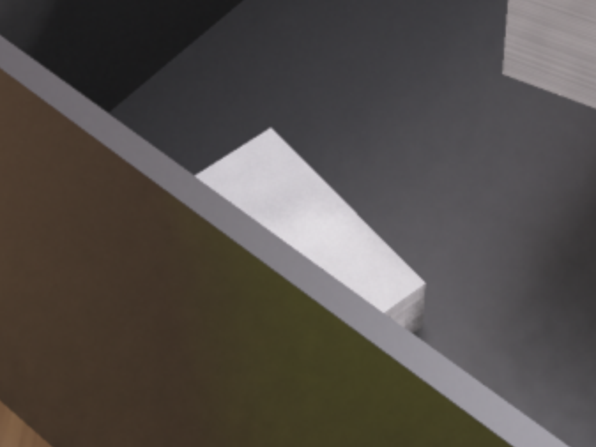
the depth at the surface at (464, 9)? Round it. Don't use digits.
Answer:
Fifty-seven centimetres
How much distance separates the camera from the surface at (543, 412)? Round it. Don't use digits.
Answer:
Forty-seven centimetres
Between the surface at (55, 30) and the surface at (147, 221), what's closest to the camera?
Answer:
The surface at (147, 221)
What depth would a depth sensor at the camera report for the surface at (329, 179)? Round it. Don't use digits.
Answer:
Fifty-three centimetres
